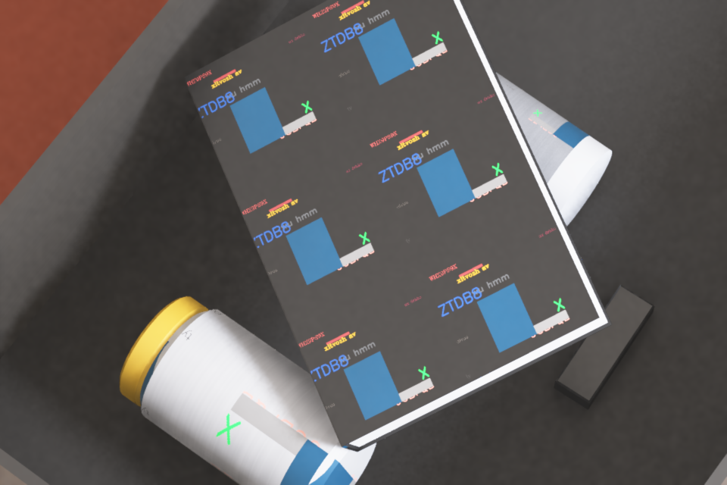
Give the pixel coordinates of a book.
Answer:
[394, 208]

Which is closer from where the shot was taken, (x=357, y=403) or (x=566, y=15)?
(x=357, y=403)

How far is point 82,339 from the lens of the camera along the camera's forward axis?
1.775 m

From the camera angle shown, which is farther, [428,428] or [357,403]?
[428,428]

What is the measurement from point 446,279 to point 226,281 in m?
0.205

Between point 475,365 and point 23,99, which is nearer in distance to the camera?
point 475,365

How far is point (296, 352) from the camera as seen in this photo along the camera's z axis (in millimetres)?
1772

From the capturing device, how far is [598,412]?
5.769ft

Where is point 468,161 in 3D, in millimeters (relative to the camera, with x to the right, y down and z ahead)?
(57, -44, 1630)

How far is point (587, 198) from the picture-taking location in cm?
179.7

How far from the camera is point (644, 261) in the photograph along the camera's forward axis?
1788 mm

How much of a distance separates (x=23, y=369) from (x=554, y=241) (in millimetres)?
351

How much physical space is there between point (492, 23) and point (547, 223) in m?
0.258

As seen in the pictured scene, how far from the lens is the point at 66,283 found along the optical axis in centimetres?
178.6

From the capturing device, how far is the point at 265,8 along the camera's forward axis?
5.931 ft

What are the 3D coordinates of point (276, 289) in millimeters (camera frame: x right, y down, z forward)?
(-48, 26, 1653)

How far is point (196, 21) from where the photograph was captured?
170.5 centimetres

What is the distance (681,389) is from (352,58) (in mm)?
287
